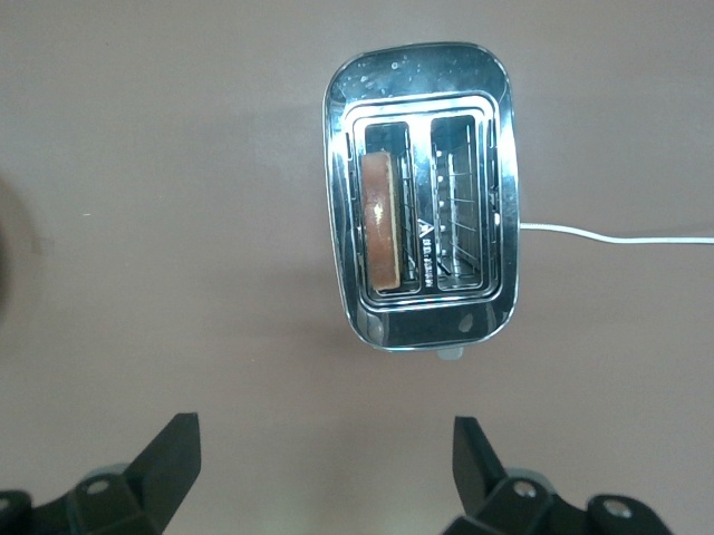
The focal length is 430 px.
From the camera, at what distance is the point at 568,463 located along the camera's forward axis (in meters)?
0.596

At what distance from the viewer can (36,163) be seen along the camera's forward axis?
20.77 inches

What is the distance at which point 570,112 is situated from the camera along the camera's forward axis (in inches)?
20.00

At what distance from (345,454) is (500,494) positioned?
0.537m

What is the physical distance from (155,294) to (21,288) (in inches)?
6.95

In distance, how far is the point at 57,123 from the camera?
1.701 feet

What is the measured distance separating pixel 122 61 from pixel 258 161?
195 millimetres

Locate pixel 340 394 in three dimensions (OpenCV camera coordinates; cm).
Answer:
(-2.6, 16.8, 58.0)

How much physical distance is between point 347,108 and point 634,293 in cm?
44.6

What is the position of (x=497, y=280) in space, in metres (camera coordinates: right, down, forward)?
(0.116, 0.009, 0.365)

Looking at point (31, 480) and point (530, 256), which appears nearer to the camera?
point (530, 256)

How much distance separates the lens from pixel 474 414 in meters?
0.584

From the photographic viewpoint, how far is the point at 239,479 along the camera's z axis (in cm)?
60.7

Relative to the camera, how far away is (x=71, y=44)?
0.502 m

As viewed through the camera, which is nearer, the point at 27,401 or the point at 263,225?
the point at 263,225

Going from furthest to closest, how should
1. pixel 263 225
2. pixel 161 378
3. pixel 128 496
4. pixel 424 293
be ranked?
pixel 161 378
pixel 263 225
pixel 424 293
pixel 128 496

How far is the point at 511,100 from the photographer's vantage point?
333mm

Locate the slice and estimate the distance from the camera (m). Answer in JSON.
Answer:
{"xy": [379, 223], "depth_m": 0.302}
